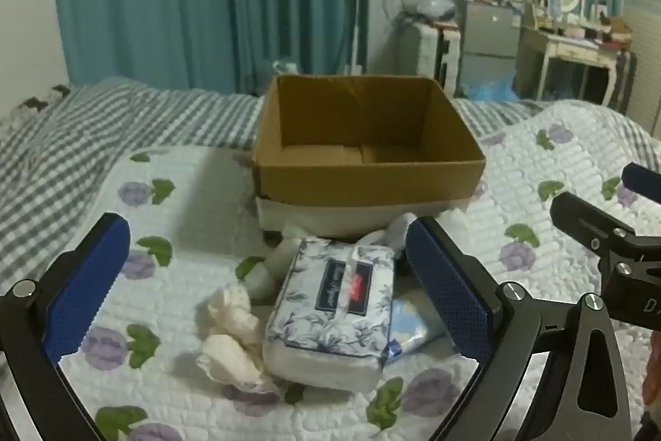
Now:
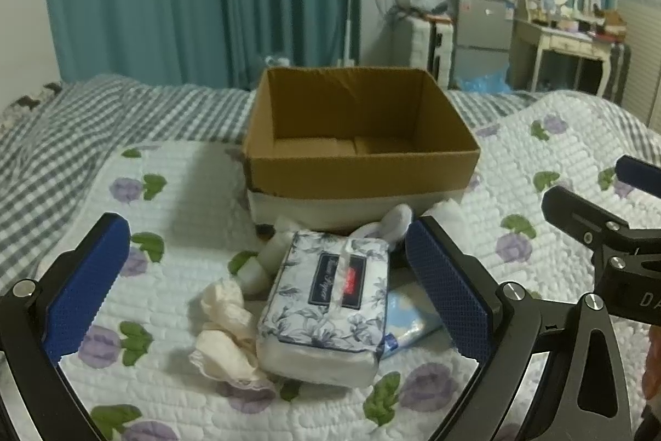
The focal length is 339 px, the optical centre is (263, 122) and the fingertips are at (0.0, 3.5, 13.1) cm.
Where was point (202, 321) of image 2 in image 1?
[209, 326]
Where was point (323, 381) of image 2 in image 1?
[328, 385]
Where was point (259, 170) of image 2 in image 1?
[268, 177]
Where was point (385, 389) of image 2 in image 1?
[388, 393]
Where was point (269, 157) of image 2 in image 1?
[278, 165]
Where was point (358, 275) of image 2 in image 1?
[364, 282]
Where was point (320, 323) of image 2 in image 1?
[325, 328]
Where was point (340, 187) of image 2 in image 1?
[348, 196]
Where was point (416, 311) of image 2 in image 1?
[419, 317]
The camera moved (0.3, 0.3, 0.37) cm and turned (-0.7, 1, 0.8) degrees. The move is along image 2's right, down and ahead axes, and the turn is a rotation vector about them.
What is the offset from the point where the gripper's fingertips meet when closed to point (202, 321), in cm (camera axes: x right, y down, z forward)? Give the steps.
Match in image 1: (209, 326)
Lens distortion: too large to triangulate
Estimated depth ≈ 25.1 cm
Right of the camera ≈ -5.2 cm
Down from the camera ≈ 17.1 cm
Offset = (right, down, depth) - fingertips = (-5.2, 17.1, 25.1) - (0.0, 3.5, 13.1) = (-5.2, 13.6, 12.0) cm
Between the fingers? no
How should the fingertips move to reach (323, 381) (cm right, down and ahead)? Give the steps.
Match in image 1: (328, 385)
Lens distortion: too large to triangulate
Estimated depth ≈ 17.4 cm
Right of the camera ≈ 4.0 cm
Down from the camera ≈ 17.2 cm
Offset = (right, down, depth) - fingertips = (4.0, 17.2, 17.4) - (0.0, 3.5, 13.1) = (4.0, 13.7, 4.3) cm
Between the fingers? no
